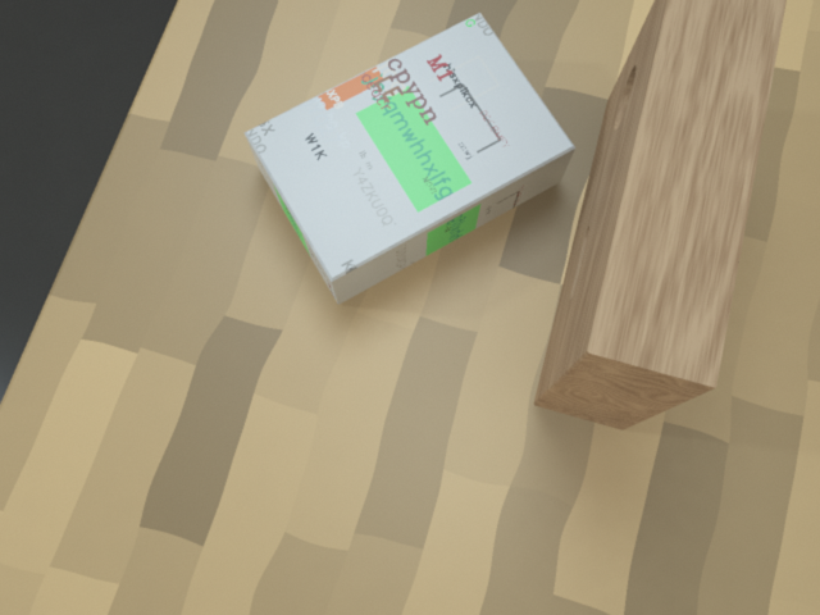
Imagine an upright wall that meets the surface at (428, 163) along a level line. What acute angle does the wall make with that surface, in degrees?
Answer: 90 degrees
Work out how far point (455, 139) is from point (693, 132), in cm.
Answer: 8.1 cm
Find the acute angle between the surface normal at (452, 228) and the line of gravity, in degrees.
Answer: 90 degrees
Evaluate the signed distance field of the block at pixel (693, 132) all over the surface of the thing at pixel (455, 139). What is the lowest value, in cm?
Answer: 0.9 cm
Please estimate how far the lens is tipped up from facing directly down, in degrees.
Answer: 16 degrees
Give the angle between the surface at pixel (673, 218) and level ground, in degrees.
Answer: 0 degrees
